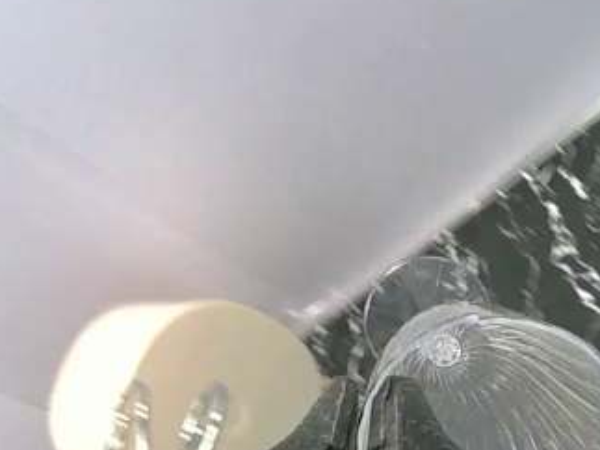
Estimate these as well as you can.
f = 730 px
I'm trying to figure out how much farther back the surface at (411, 231) is than the surface at (404, 0). Any idea?

Roughly 173mm.

What's the range from the camera to the surface at (114, 251)?

Roughly 899mm.

Looking at this photo, is the surface at (513, 292) farther from the camera than the surface at (145, 270)?

No.

Distance of the surface at (550, 264) from the lens?

Roughly 677mm.

How far off is the surface at (404, 0) from the surface at (145, 270)?

Roughly 447mm.

Compute the depth of the surface at (580, 32) in camera coordinates.

Roughly 708mm.

